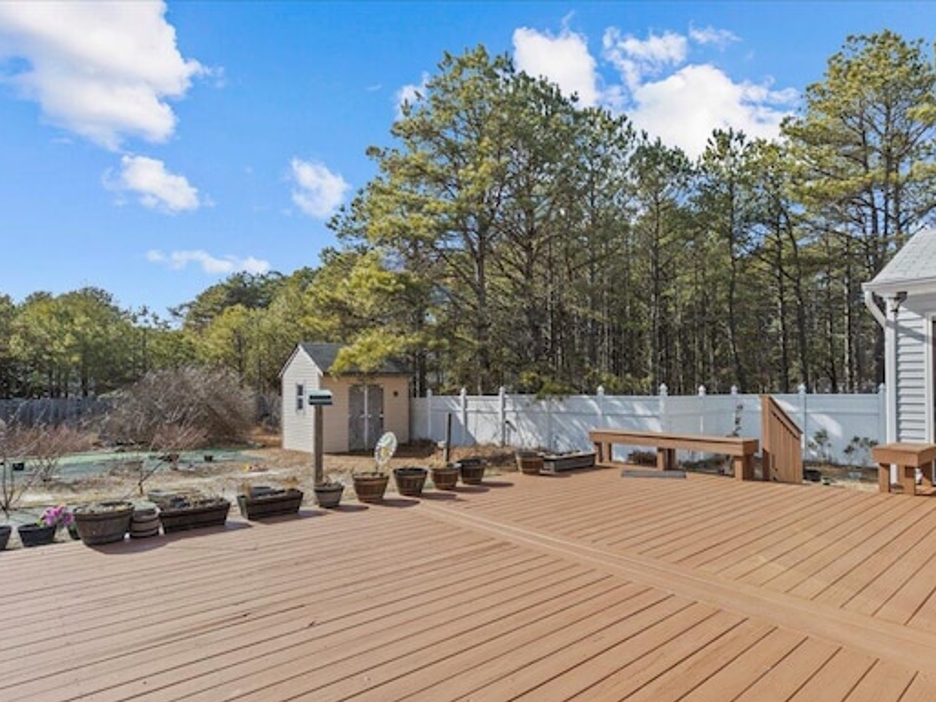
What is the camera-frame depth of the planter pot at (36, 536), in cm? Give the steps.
Opposite edges: (19, 536), (56, 531)
True span across the line of sight: about 29.0 cm
Span in the image = sqrt((56 - 19)^2 + (536 - 531)^2) = 37 px
Focal length: about 510 px
Depth = focal length * true span / span in the image = 510 * 29.0 / 37 = 399.7 cm
